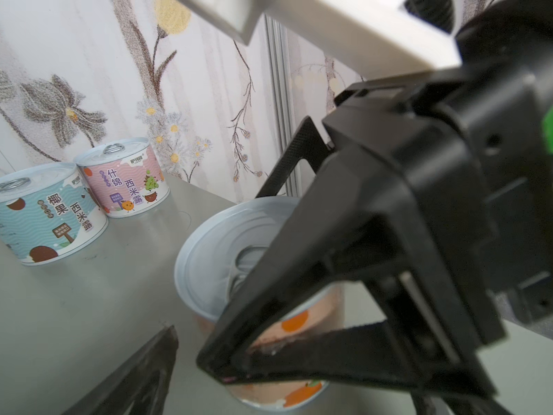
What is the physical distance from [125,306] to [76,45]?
16.65 inches

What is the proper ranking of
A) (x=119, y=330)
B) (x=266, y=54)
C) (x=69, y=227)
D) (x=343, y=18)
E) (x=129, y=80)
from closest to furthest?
(x=343, y=18) → (x=119, y=330) → (x=69, y=227) → (x=129, y=80) → (x=266, y=54)

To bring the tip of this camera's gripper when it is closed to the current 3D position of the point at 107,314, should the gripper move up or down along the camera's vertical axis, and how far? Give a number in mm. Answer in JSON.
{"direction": "down", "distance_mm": 18}

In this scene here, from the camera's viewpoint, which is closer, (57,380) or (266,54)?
(57,380)

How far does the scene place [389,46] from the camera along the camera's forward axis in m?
0.062

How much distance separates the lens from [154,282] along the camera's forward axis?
18.2 centimetres

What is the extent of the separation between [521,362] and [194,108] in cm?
61.0

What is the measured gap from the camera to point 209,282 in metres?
0.094

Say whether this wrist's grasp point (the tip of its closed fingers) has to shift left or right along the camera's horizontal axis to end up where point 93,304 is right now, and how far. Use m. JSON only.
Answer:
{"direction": "left", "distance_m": 0.135}

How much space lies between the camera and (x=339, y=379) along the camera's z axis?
0.065 m

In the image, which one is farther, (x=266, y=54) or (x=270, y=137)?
(x=270, y=137)

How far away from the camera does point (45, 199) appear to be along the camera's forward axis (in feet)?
0.670

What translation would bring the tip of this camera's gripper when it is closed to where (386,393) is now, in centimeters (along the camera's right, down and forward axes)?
(4.6, 2.9, 0.9)

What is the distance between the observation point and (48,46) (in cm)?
35.6

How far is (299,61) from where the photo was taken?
2.143 ft

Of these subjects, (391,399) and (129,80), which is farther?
(129,80)

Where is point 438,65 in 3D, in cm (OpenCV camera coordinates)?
(4.2, -3.4, 5.7)

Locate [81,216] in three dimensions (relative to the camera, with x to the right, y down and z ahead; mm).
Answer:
(-184, 8, 228)

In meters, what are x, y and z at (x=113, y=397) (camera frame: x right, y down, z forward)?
(-0.044, 0.048, 0.066)

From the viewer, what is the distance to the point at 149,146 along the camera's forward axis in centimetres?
27.4

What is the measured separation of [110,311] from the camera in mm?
166

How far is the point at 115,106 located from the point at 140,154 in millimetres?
257

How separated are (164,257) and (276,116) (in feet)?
2.126

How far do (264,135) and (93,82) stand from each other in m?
0.438

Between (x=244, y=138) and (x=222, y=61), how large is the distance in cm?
19.1

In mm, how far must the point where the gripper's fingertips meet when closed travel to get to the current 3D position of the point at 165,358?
46

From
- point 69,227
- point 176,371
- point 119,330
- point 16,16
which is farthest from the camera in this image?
point 16,16
